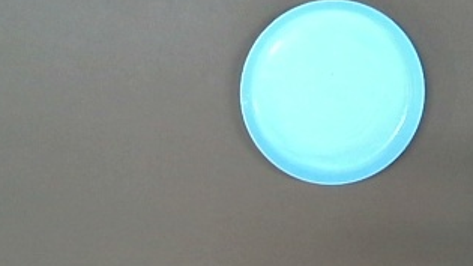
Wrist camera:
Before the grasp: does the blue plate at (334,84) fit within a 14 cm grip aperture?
No.
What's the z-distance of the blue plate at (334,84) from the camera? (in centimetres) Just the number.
59.6
